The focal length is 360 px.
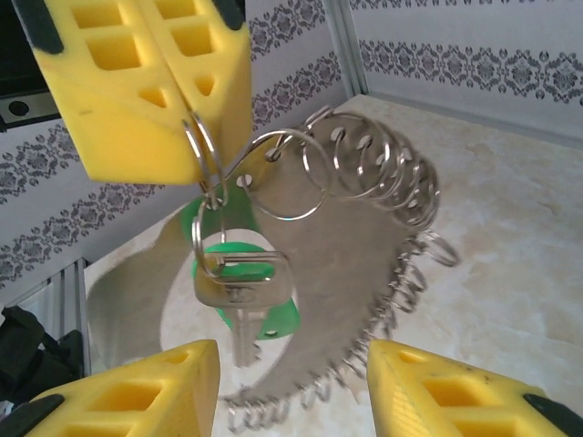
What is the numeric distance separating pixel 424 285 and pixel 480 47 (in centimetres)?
40.7

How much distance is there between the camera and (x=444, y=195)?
50.3cm

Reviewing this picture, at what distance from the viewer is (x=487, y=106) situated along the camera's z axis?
2.002 ft

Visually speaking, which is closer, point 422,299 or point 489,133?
point 422,299

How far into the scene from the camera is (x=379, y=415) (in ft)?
0.274

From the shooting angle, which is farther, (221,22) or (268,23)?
(268,23)

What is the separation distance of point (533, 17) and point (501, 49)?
0.062 m

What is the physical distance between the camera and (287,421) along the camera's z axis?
0.354m

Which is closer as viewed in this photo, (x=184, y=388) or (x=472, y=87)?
(x=184, y=388)

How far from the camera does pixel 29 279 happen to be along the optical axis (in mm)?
705

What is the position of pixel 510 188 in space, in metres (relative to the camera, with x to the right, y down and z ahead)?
(0.290, -0.045, 0.470)

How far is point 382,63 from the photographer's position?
0.772 metres

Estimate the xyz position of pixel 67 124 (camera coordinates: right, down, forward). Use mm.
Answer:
(-52, -23, 83)

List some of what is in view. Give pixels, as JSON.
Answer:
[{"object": "key", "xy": [241, 295]}]

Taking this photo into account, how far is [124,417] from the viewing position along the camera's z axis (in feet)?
0.192

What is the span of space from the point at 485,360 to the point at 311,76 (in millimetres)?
687

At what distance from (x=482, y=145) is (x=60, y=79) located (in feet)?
1.954

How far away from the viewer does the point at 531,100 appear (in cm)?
53.9
